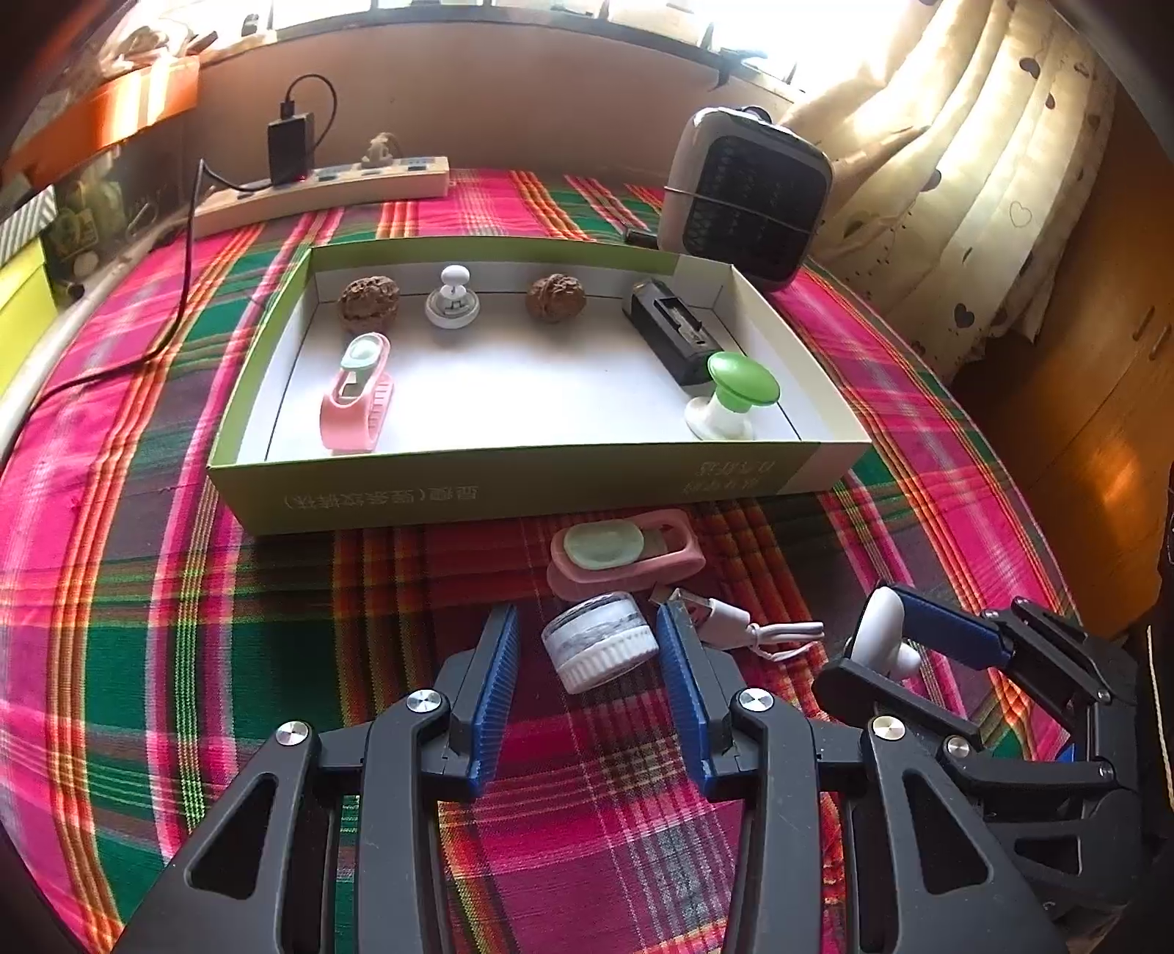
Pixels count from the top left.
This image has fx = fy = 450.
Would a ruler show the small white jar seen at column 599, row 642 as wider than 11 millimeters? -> yes
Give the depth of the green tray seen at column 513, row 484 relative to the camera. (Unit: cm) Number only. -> 12.9
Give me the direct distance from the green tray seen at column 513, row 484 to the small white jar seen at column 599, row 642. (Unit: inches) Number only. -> 2.0
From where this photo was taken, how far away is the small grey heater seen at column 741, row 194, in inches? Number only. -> 9.5
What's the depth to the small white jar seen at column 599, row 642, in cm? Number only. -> 10.3
